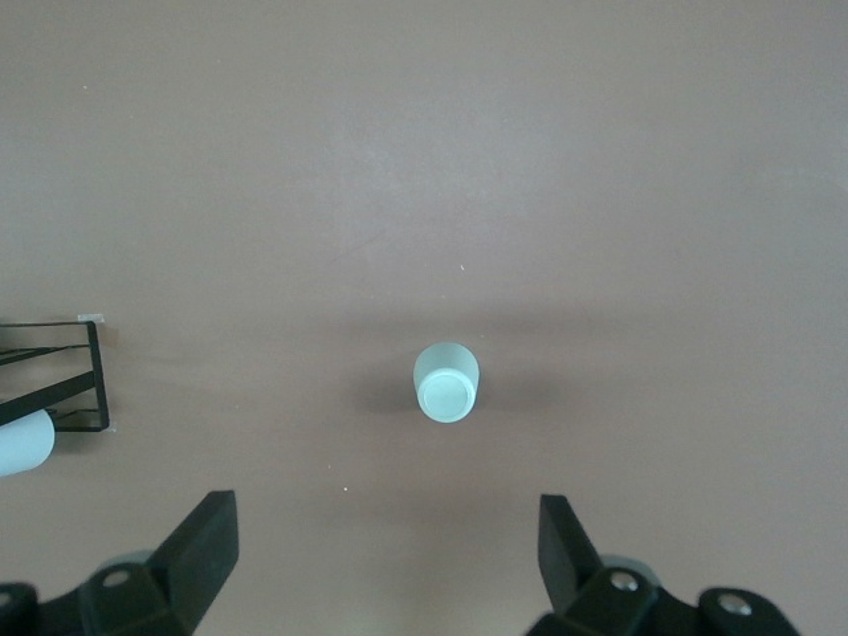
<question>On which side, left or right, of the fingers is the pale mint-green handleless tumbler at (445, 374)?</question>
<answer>right</answer>
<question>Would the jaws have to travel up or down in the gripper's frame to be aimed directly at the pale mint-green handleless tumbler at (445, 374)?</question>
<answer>down</answer>
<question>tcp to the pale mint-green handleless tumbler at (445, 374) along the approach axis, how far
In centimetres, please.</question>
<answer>33.3 cm</answer>
